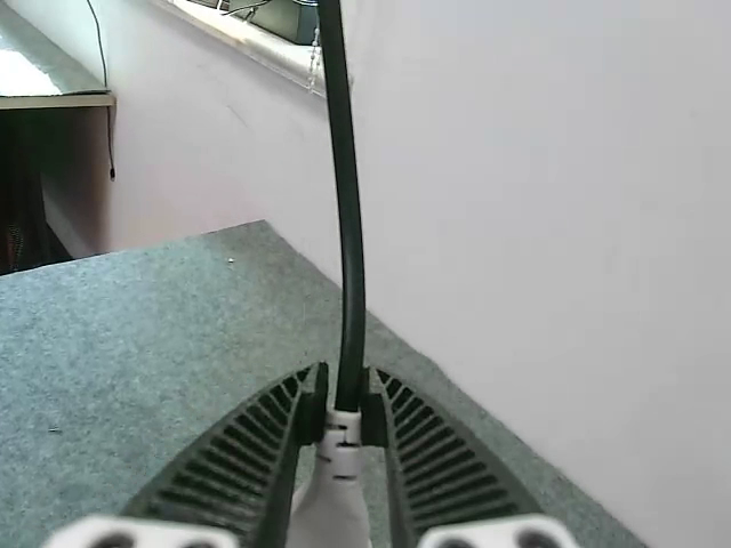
Of point (48, 336) and point (305, 324), the lower depth value goes to point (48, 336).
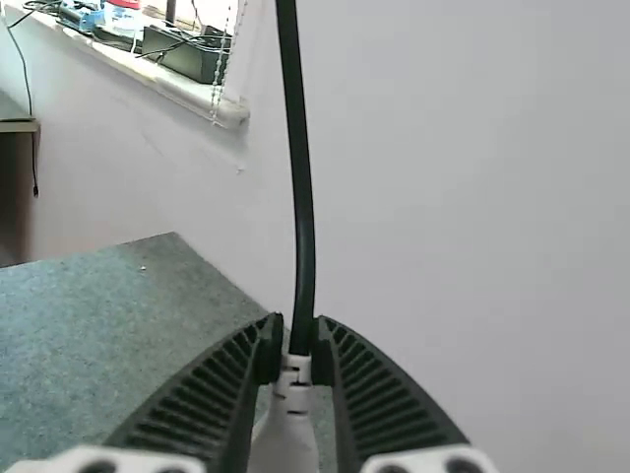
Of point (7, 175) and point (224, 86), the lower depth value goes to point (224, 86).
